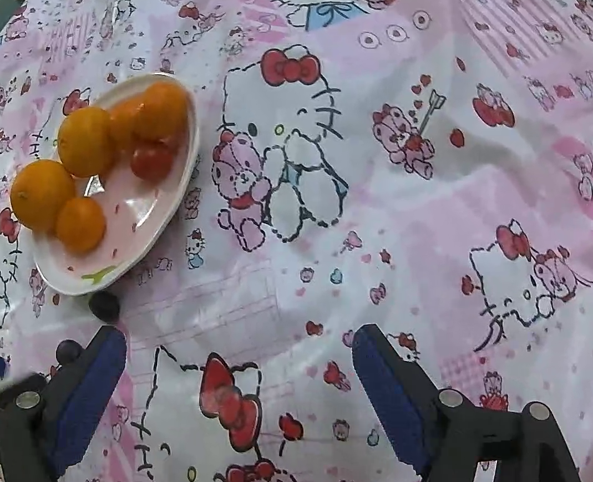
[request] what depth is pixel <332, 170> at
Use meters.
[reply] About 0.194m.
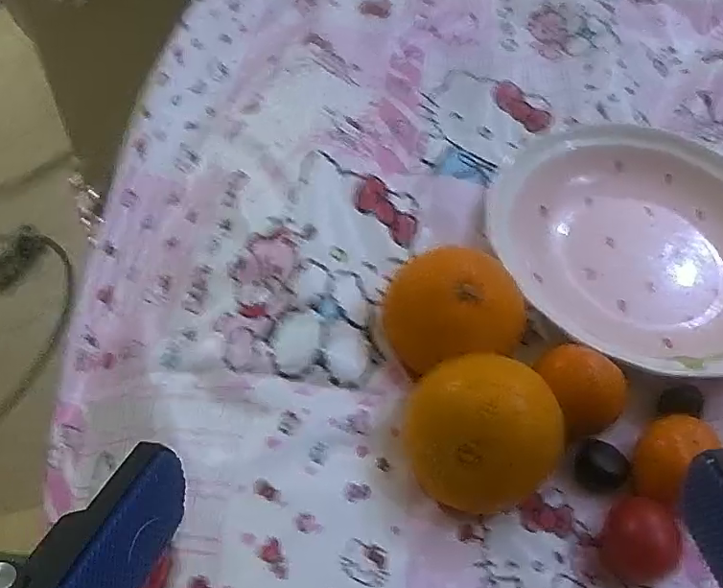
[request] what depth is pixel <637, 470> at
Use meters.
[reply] About 0.220m.
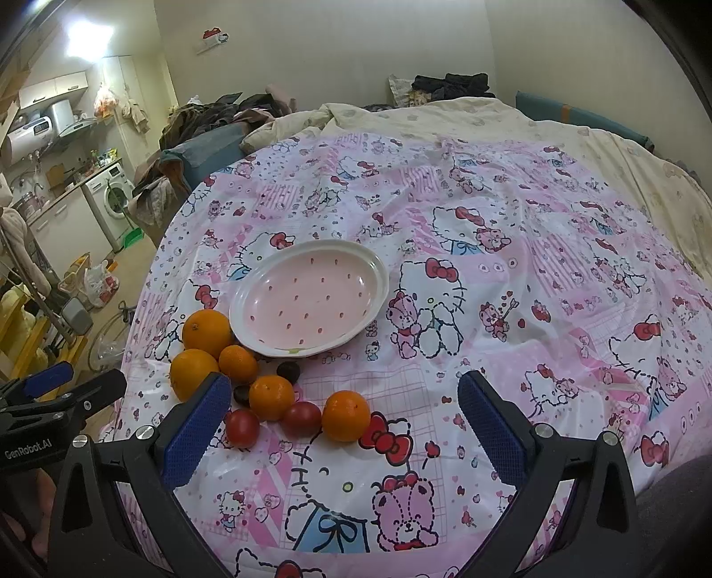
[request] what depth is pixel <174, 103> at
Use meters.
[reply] About 2.425m.
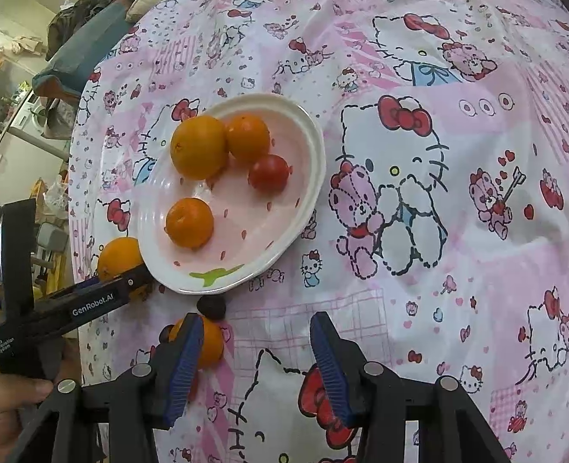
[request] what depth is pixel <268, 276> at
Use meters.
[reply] About 0.193m.
